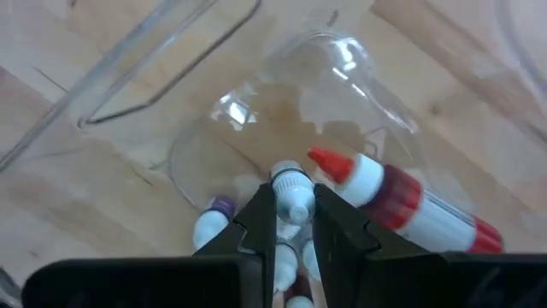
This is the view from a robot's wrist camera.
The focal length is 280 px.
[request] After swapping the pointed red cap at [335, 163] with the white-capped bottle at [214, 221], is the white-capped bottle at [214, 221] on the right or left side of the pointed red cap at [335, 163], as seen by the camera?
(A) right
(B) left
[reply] A
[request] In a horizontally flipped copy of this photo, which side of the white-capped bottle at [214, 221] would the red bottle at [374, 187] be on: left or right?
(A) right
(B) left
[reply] B
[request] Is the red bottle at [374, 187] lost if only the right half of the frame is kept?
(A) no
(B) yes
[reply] A
